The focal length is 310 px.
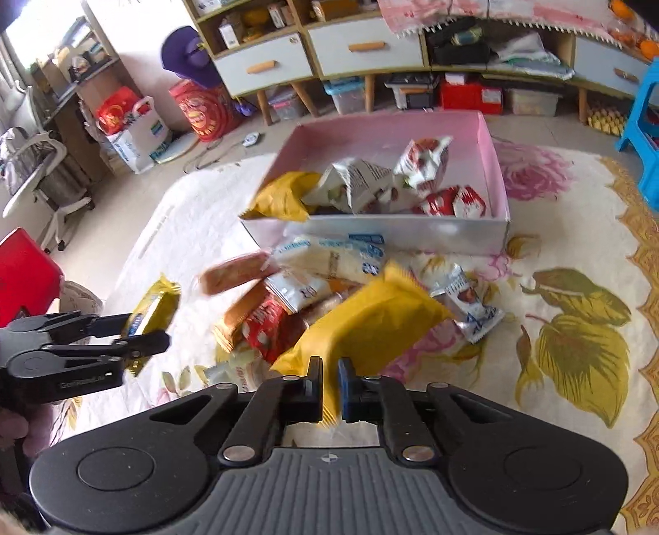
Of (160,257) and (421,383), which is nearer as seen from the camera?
(421,383)

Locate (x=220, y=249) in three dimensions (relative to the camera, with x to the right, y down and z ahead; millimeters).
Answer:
(-136, -52, 359)

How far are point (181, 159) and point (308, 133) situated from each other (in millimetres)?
1252

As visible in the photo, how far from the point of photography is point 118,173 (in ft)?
5.067

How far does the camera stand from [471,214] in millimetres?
254

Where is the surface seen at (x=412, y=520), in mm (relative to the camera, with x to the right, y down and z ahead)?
(13, 37, 38)

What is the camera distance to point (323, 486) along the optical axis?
1.85 inches

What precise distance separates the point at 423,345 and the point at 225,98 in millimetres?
1450

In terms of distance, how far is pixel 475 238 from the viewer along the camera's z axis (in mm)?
238

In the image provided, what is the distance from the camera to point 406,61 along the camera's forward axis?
0.803 meters

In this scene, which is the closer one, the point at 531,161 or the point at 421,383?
the point at 421,383

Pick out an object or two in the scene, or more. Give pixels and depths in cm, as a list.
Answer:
- pink box (496, 173): 24.9 cm

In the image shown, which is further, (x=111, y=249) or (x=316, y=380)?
(x=111, y=249)

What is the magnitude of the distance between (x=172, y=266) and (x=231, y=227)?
9.8cm

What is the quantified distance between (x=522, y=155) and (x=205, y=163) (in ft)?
4.111

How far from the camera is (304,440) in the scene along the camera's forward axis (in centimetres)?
21.4

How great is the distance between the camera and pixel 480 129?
0.310 meters

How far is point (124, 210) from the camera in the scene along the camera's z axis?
1279mm
